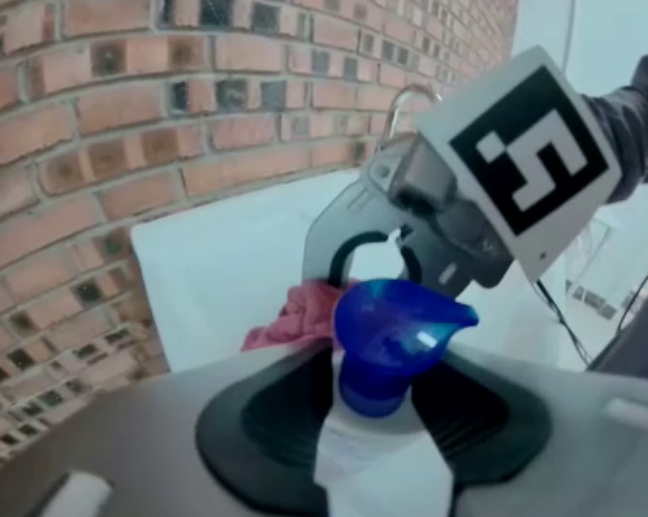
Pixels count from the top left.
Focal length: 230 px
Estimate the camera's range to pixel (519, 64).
5.0 cm.
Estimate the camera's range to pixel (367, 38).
37.0 cm.
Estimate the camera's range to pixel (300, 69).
34.3 cm.
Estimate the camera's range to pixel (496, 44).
72.0 cm.
